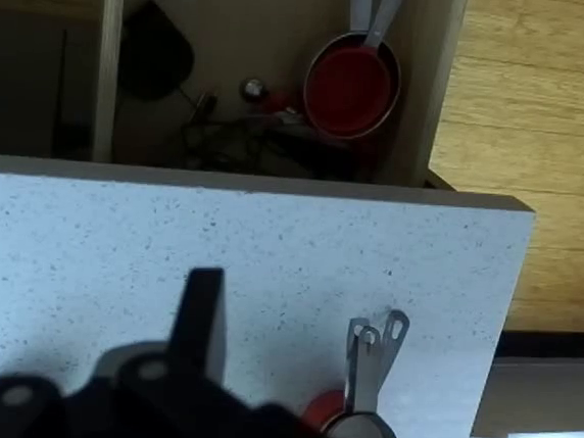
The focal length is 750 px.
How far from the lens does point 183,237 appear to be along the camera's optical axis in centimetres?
51.2

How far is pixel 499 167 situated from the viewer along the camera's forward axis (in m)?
1.702

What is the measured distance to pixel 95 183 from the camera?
18.95 inches

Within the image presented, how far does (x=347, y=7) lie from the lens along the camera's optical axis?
62.9 cm

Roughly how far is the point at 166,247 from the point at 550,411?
4.894 ft

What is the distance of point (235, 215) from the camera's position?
1.692 feet

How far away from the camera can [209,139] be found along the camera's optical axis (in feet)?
2.084

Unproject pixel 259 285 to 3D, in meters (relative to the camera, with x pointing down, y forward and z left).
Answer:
(0.048, 0.543, 0.024)

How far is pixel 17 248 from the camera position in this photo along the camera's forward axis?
485 millimetres

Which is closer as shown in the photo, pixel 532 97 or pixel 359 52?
pixel 359 52

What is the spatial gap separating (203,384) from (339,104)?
535mm

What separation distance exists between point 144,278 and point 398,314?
199mm

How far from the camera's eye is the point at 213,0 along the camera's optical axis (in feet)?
1.971

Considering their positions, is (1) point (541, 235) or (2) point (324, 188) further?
(1) point (541, 235)

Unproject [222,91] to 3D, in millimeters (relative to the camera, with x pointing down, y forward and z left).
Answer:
(-108, 632, 59)

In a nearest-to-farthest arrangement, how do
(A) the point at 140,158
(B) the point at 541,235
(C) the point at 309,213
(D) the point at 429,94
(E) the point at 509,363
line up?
1. (C) the point at 309,213
2. (D) the point at 429,94
3. (A) the point at 140,158
4. (B) the point at 541,235
5. (E) the point at 509,363

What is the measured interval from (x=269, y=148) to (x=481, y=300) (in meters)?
0.220

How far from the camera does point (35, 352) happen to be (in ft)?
1.698

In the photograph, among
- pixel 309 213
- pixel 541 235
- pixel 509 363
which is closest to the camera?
pixel 309 213

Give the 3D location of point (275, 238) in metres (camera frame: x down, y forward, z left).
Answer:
(0.014, 0.531, 0.012)

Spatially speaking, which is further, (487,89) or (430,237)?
(487,89)

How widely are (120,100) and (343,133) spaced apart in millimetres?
186

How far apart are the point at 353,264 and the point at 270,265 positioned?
6.4 centimetres
